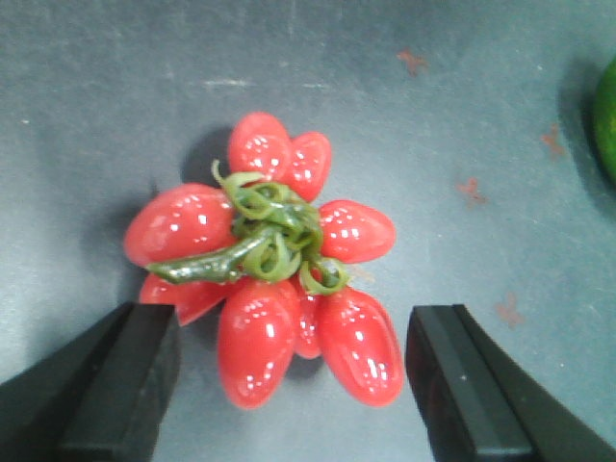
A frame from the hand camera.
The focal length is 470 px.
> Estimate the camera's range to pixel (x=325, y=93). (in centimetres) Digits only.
18.8
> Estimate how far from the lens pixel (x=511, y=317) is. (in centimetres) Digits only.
20.5
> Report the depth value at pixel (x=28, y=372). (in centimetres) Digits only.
7.6
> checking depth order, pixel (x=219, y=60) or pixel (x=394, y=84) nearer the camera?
pixel (x=219, y=60)
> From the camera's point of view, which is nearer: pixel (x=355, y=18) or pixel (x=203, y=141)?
pixel (x=203, y=141)
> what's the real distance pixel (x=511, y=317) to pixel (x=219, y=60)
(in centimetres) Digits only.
16.0
